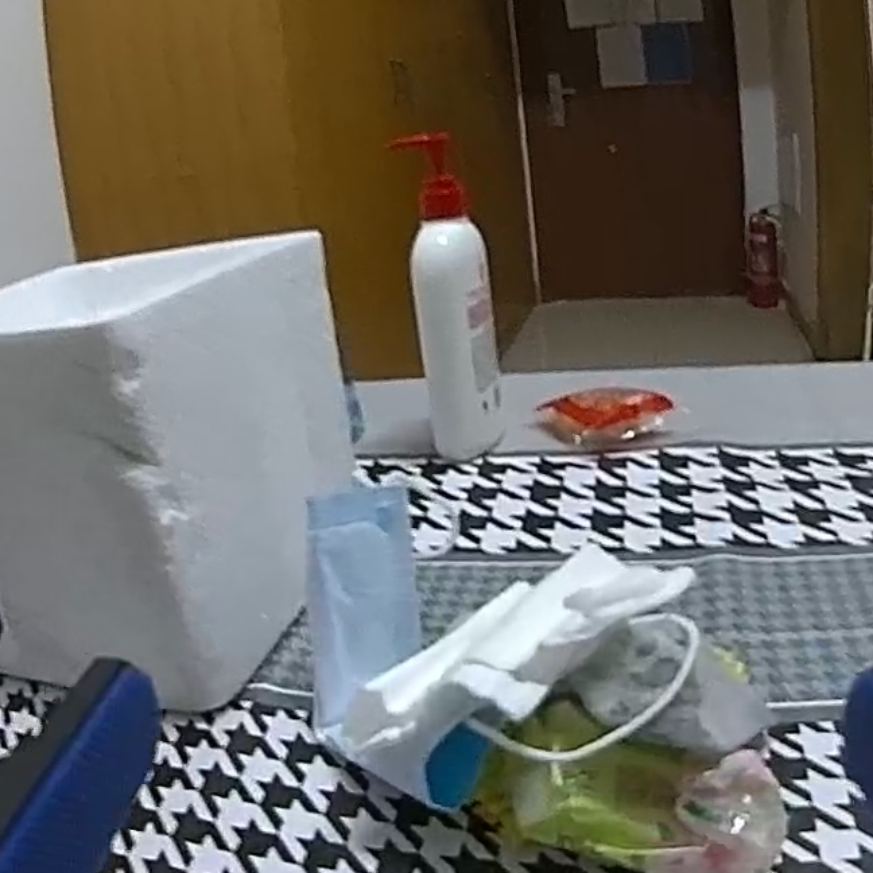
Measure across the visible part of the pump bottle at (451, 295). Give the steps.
Real size ≈ 20.2 cm
Endpoints: (432, 131), (471, 457)
Apparent size = sqrt((471 - 432)^2 + (457 - 131)^2) = 328 px
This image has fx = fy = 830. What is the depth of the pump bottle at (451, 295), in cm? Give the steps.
Depth = focal length * real size / apparent size = 830 * 20.2 / 328 = 51.1 cm
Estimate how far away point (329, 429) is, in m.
0.401
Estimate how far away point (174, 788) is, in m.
0.263
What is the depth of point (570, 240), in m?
3.981
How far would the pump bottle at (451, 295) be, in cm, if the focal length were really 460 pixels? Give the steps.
Depth = focal length * real size / apparent size = 460 * 20.2 / 328 = 28.3 cm
